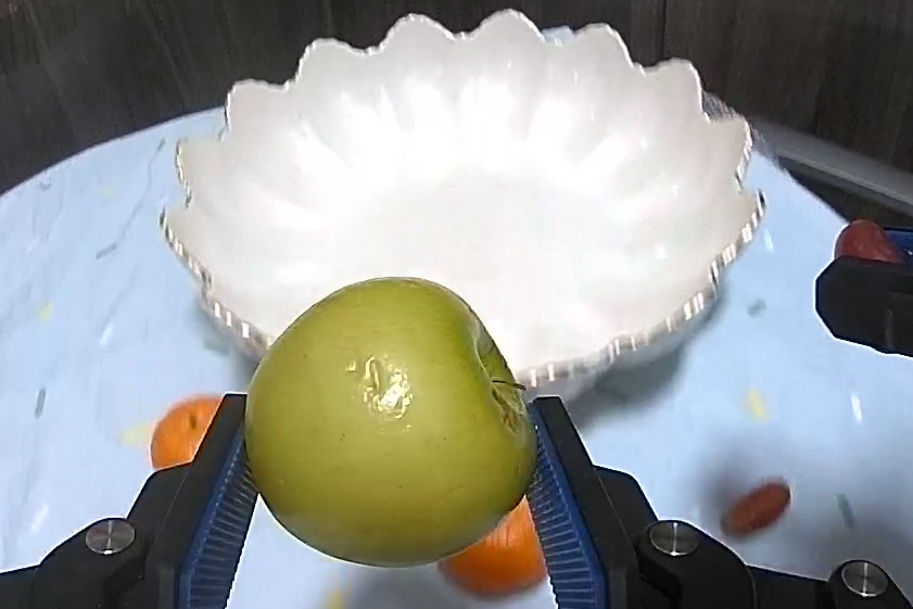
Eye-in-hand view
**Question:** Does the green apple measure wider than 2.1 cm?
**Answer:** yep

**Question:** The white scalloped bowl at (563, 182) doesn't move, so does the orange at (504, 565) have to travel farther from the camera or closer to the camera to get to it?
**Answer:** farther

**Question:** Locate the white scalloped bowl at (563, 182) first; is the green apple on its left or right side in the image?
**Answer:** left

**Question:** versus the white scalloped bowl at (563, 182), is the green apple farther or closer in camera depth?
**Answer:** closer

